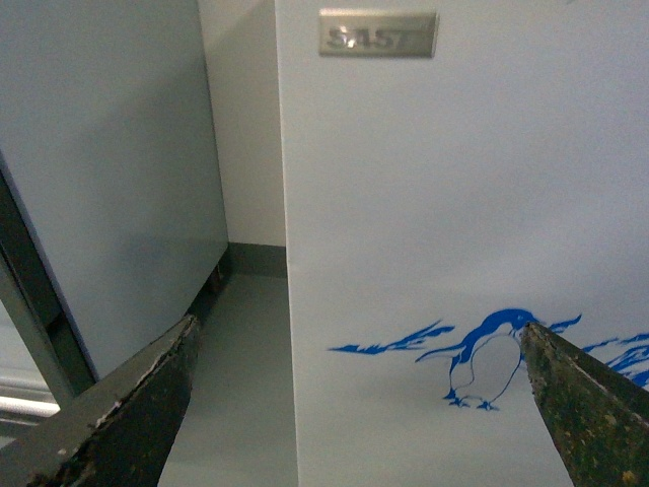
With respect to the fingers, the fridge at pixel (467,183) is located on the right.
Along the tool axis, the fridge at pixel (467,183) sits beyond the tool tip by 18.9 cm.
